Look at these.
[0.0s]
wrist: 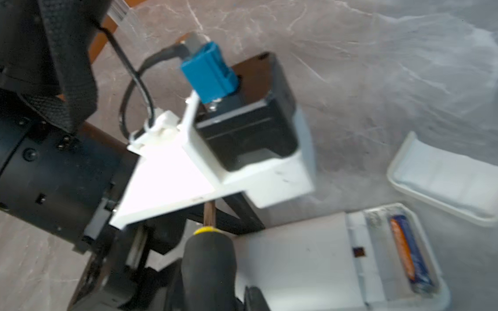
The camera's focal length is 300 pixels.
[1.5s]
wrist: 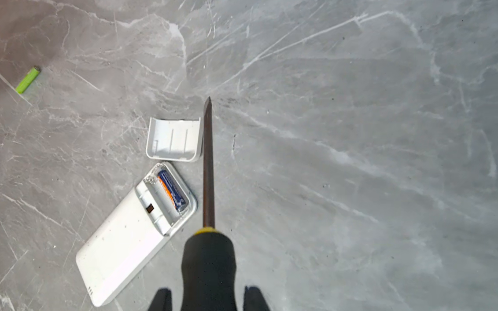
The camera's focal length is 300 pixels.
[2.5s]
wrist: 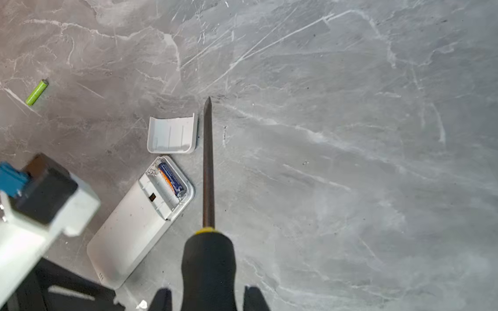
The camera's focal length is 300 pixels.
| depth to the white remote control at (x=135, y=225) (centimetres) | 28 |
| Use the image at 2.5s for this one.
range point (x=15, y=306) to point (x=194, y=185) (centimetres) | 16 |
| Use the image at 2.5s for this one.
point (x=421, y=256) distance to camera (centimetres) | 21 |
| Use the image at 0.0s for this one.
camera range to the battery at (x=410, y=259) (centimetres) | 17 |
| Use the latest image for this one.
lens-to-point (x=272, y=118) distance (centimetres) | 27 |
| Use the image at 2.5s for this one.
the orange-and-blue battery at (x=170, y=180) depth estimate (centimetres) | 28 |
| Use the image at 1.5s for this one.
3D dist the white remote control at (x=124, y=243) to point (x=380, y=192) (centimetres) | 21 |
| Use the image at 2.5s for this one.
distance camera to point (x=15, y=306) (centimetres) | 17 |
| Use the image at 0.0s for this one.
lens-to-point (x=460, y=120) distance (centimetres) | 21 |
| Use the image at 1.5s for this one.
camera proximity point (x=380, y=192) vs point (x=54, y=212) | point (x=380, y=192) |
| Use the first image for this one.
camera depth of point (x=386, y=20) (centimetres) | 28 |
